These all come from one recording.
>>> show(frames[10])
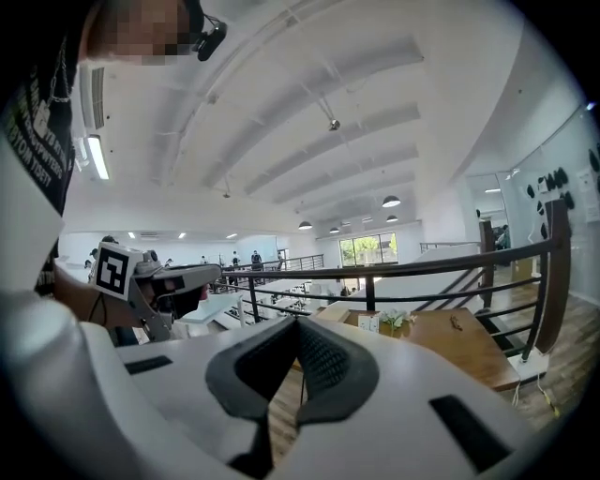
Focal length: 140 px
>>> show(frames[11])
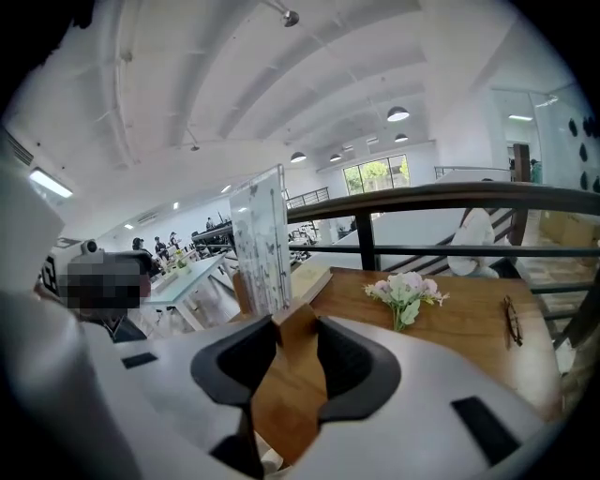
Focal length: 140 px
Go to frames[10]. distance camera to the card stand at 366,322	0.5 meters
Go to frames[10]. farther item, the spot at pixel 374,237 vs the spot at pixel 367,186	the spot at pixel 374,237
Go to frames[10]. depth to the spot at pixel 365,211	6.0 meters
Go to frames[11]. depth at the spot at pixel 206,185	3.6 meters
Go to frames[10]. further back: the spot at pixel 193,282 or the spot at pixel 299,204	the spot at pixel 299,204
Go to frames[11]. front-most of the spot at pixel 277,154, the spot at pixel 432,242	the spot at pixel 432,242
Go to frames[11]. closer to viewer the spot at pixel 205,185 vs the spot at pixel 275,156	the spot at pixel 205,185
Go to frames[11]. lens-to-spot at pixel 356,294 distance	0.4 meters
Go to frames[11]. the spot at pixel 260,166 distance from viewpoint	4.6 meters
